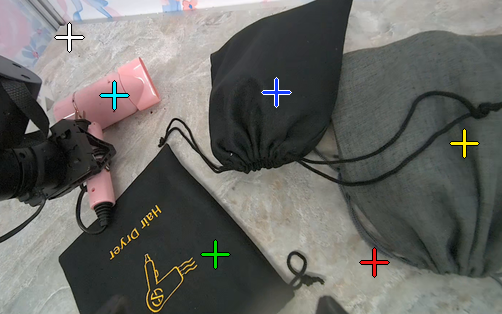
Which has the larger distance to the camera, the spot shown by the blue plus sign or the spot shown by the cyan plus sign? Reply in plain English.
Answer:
The spot shown by the cyan plus sign is the farther one.
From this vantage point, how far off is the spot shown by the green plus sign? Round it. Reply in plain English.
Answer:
Somewhere near 29 centimetres.
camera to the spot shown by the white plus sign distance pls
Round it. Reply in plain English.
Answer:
Roughly 61 centimetres.
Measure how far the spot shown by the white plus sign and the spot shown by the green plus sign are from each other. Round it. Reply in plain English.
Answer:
About 68 centimetres, straight-line.
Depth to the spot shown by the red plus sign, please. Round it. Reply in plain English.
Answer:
It's about 27 centimetres away.
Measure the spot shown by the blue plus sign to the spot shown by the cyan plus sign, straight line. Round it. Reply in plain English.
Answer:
Roughly 26 centimetres.
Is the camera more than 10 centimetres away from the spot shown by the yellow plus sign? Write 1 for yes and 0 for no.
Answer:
1
